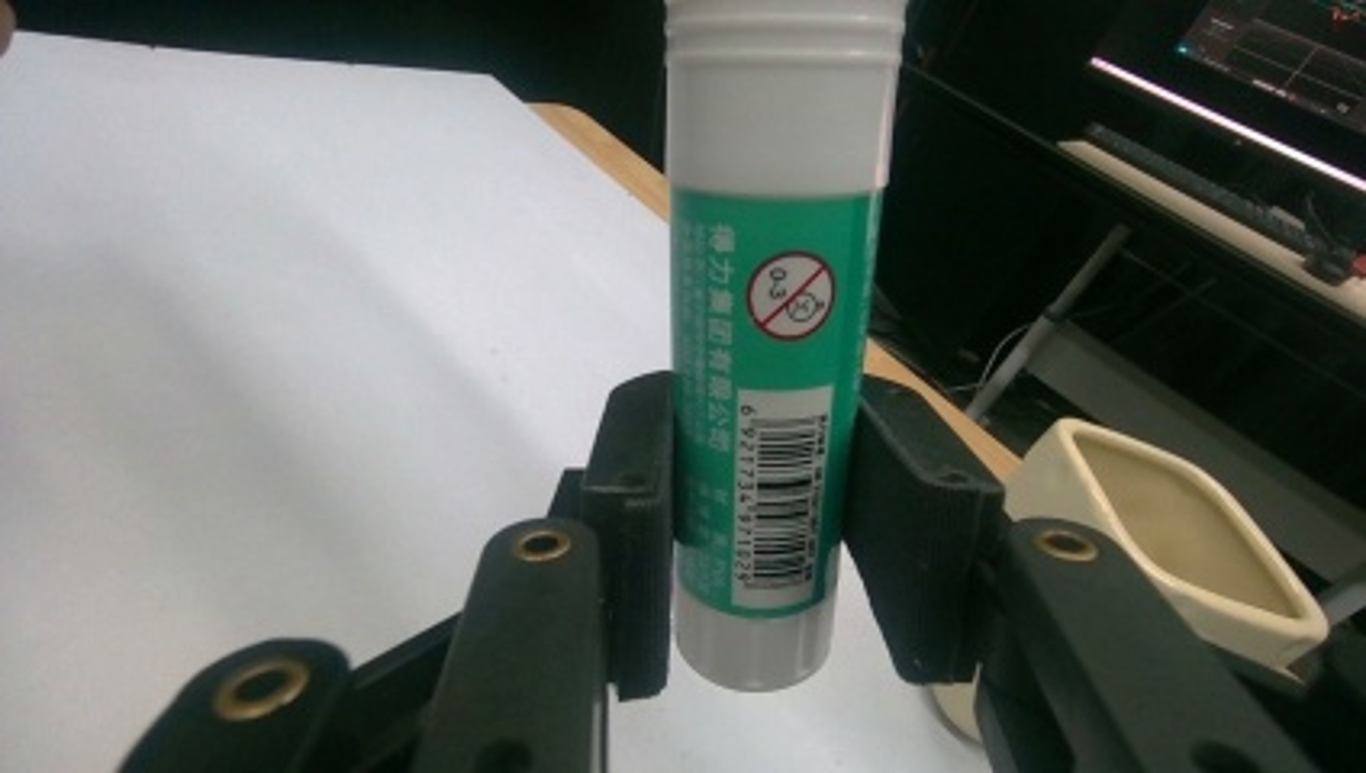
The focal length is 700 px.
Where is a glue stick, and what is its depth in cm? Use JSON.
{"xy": [784, 66], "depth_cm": 6.8}
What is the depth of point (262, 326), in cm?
29.5
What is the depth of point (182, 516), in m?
0.22
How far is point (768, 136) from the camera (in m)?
0.07
